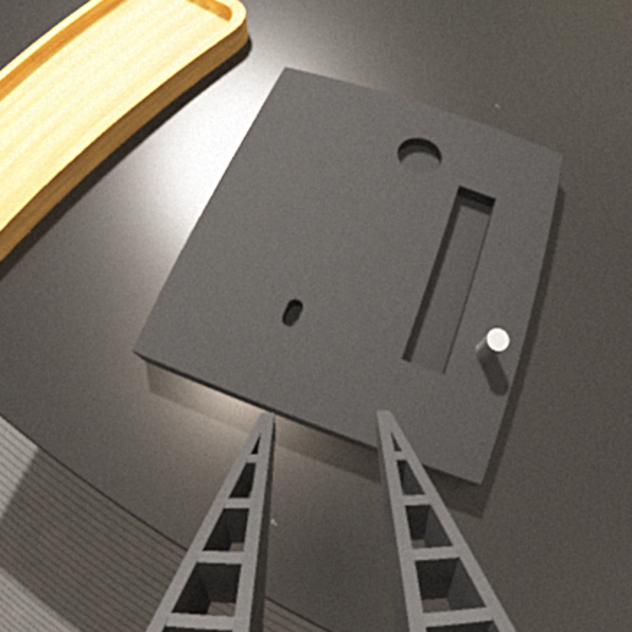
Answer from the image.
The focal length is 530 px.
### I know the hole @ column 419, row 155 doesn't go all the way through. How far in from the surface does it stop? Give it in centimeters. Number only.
0.8

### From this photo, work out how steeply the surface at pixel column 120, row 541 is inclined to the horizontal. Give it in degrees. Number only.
0

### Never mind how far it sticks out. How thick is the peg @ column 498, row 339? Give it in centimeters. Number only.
1.1

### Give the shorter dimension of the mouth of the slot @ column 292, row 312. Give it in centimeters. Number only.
0.9

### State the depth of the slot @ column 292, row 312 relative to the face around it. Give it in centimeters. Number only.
1.0

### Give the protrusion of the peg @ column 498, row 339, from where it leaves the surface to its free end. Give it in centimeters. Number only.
2.3

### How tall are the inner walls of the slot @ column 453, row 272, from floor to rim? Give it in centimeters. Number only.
1.1

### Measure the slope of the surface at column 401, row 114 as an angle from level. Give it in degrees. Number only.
0

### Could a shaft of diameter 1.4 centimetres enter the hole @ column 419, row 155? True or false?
True

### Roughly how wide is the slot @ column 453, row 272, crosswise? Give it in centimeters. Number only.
2.4

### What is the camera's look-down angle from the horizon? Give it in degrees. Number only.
71

